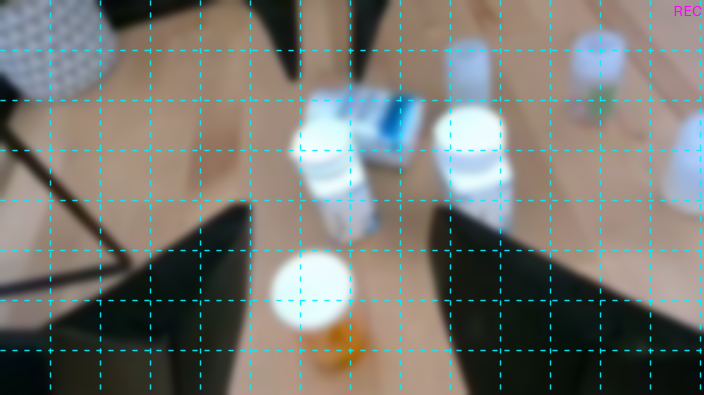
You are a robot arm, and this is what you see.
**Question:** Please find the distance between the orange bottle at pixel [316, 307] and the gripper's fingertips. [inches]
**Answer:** 7.2 inches.

